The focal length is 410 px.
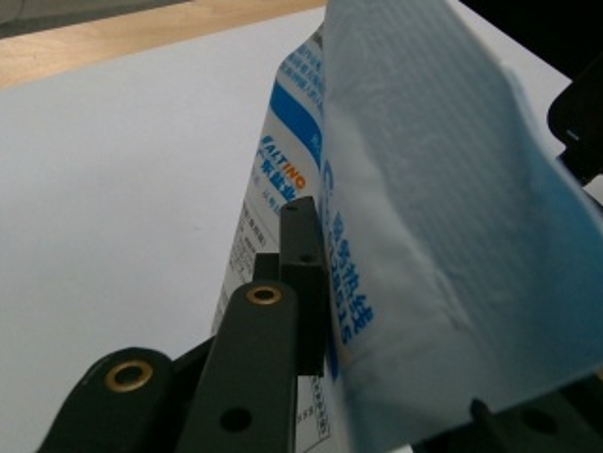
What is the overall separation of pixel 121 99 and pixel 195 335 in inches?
7.29

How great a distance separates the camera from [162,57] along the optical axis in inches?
13.00

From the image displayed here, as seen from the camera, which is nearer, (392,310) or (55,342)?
(392,310)

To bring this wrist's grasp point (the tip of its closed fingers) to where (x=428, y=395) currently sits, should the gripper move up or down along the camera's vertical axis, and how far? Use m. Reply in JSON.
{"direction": "down", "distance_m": 0.024}

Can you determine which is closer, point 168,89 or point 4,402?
point 4,402

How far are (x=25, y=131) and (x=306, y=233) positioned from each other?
0.805 ft

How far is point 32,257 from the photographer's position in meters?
0.209

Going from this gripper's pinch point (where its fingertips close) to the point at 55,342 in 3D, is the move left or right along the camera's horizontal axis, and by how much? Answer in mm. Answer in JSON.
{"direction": "left", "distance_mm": 123}

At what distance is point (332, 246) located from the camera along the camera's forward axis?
87 mm

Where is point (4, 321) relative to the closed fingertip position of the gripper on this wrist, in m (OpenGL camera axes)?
(-0.147, -0.043, -0.076)

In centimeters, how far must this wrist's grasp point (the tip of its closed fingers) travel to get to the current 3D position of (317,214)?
1.0

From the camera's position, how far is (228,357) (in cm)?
5.8

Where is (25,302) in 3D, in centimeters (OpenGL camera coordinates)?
(-13.6, -3.8, -19.5)

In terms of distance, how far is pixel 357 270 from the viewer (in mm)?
78

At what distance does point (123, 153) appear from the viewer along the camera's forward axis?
264mm

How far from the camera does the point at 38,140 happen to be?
25.1 centimetres

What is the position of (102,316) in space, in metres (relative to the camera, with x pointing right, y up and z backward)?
(-0.101, -0.045, -0.203)

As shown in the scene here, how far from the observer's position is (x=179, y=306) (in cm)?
21.8

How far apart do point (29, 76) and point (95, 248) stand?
0.590 feet

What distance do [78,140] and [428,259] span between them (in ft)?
0.857

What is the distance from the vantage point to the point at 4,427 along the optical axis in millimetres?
165

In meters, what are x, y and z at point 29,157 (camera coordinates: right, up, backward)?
(-0.167, 0.042, -0.242)

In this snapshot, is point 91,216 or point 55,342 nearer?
point 55,342

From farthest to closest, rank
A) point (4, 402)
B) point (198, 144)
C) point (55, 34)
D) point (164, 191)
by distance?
point (55, 34), point (198, 144), point (164, 191), point (4, 402)

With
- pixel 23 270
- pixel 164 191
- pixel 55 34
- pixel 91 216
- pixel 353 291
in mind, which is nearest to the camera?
pixel 353 291

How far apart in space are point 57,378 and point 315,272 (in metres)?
0.163

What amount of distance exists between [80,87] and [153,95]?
0.051 meters
